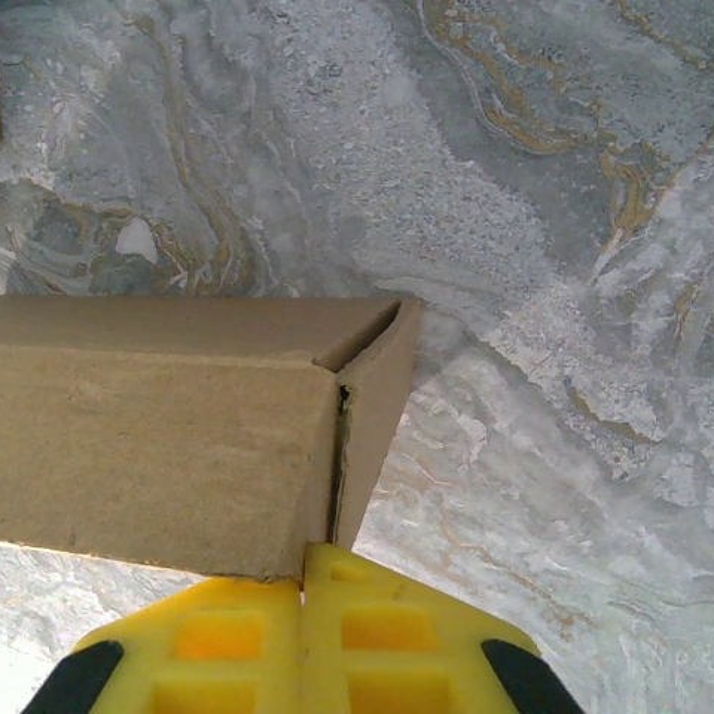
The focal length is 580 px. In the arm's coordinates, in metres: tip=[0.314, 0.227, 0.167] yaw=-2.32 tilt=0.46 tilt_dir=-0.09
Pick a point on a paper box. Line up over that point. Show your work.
Paper box: at (198, 435)
Going straight down, the gripper lands at: (326, 538)
Error right in the picture ≈ -0.015 m
Error up in the picture ≈ 0.024 m
Picture right, in the arm's axes = (cos(yaw), sin(yaw)) = (cos(-2.32), sin(-2.32)) = (-0.681, -0.732)
Picture up, in the arm's axes = (-sin(yaw), cos(yaw)) = (0.732, -0.681)
Move = error right * picture right + error up * picture up = -0.015 * (-0.681, -0.732) + 0.024 * (0.732, -0.681) = (0.028, -0.005) m
Target = tip + move = (0.314, 0.227) + (0.028, -0.005) = (0.342, 0.222) m
Distance to move = sqrt(0.028^2 + (-0.005)^2) = 0.028 m
Lined up before moving (within 0.02 m)? 0.028 >= 0.02, so no
